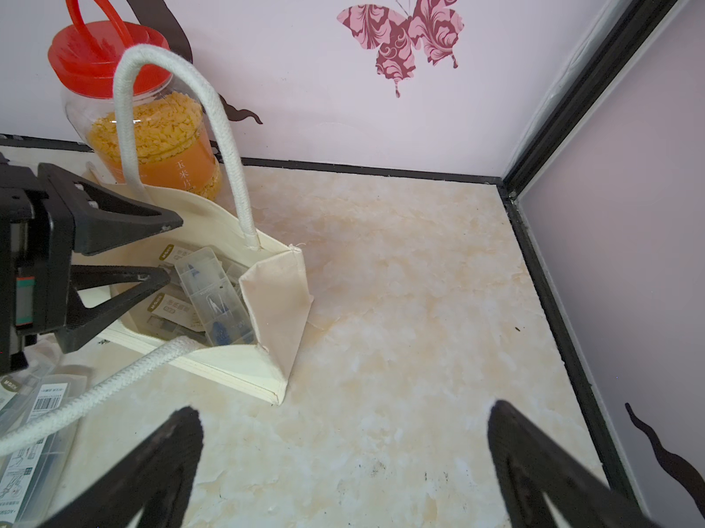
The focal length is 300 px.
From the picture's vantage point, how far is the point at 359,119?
0.508 m

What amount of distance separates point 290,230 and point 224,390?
21.9 centimetres

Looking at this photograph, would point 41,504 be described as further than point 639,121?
No

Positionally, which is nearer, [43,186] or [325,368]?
[43,186]

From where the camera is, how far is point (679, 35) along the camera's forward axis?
0.343 metres

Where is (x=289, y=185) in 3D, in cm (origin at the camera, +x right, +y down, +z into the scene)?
(-10.8, -12.4, 49.4)

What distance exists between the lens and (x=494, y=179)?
60.3cm

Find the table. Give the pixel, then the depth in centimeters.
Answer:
(390, 275), 43.4 centimeters

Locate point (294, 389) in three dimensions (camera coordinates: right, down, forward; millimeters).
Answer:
(-67, 133, 342)

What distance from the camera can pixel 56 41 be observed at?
281 millimetres

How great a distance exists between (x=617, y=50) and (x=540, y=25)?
3.94 inches

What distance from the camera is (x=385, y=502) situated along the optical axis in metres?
0.303

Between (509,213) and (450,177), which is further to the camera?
(450,177)

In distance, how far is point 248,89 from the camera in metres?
0.458

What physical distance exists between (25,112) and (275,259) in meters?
0.560

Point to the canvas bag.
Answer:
(279,297)

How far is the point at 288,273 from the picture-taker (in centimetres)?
28.2

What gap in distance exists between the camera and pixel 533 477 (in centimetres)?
8.1

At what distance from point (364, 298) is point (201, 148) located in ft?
0.948
